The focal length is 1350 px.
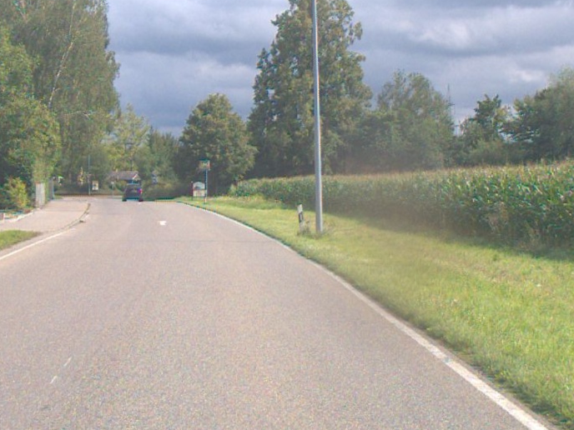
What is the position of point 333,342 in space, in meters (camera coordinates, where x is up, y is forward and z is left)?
(-1.15, 12.85, -0.44)

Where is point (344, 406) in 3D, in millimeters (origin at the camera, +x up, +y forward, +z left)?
(-1232, 9128, -384)

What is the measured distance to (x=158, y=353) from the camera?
11968mm

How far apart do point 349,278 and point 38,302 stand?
605cm

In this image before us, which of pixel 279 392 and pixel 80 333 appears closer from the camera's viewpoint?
pixel 279 392

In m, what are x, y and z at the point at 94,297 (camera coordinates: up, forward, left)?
(-1.06, 18.19, 2.61)

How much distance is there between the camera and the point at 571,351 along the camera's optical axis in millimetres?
10985

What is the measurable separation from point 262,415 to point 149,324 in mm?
5720

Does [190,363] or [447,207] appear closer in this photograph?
[190,363]

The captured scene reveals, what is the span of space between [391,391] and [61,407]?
94.1 inches

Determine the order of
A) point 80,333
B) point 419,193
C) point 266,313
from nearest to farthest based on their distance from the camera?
point 80,333, point 266,313, point 419,193

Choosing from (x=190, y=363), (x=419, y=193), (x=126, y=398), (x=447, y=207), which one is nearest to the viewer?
(x=126, y=398)

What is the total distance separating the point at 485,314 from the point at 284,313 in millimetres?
2454

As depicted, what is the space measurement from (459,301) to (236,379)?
6.13 metres

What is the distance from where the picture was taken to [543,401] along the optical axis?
9.35 metres

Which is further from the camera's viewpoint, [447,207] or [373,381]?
[447,207]

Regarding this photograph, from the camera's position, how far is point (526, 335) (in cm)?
1266

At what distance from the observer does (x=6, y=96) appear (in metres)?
68.7

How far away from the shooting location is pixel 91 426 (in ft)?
27.2

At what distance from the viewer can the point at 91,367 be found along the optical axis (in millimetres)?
10855

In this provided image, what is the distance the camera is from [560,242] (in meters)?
33.2

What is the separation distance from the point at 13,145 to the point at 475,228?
3467 cm

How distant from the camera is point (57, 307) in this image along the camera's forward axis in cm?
1677
